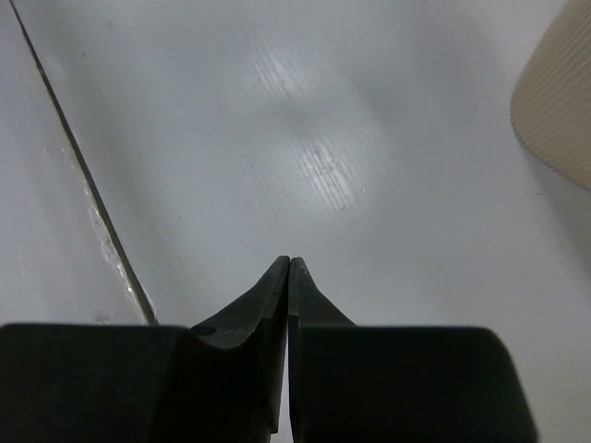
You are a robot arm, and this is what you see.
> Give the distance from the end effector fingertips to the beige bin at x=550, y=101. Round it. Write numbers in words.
Twenty-two centimetres.
